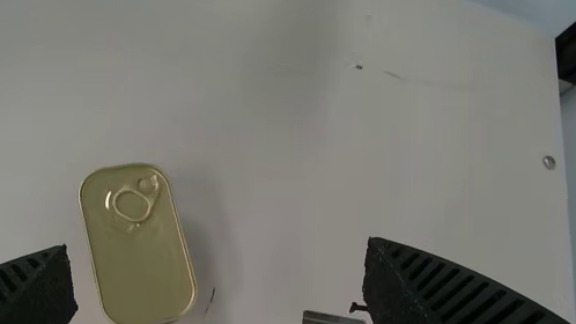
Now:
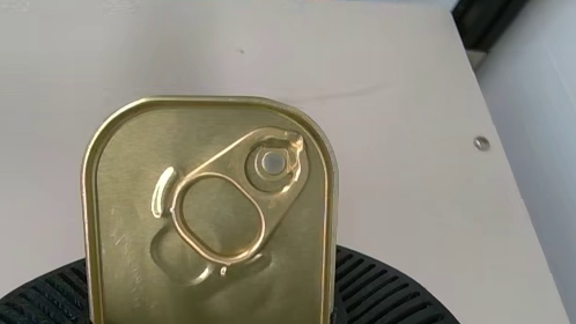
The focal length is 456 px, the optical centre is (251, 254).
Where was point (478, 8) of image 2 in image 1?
out of view
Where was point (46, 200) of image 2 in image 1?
[184, 102]
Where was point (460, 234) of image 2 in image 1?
[509, 232]
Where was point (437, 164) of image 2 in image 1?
[506, 169]
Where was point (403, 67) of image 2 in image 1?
[499, 76]
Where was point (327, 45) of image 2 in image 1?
[441, 37]
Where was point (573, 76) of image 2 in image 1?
out of view
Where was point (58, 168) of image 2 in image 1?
[198, 78]
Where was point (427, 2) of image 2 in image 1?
[535, 23]
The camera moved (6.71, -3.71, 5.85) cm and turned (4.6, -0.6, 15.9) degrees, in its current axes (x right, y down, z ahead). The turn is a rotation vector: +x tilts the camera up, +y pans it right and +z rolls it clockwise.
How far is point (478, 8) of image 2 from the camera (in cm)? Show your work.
Match in image 1: out of view, so can't triangulate
Depth by eye ≈ 44.1 cm
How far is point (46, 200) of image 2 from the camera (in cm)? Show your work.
Match in image 1: (184, 102)
Lens distortion: small
Corrected for the turn = (184, 102) rotated by (-4.6, 0.6, -15.9) degrees = (157, 164)
Disparity in x = 157 − 46 = 111 px
Pixels from centre = 157 − 251 = -94 px
Depth = (focal length × move right − pixels from centre × move ahead) ÷ disparity = (456 × 6.71 − (-94) × 5.85) ÷ 111 = (3059.76 − (-549.9)) ÷ 111 = 3609.66 ÷ 111 = 32.5 cm
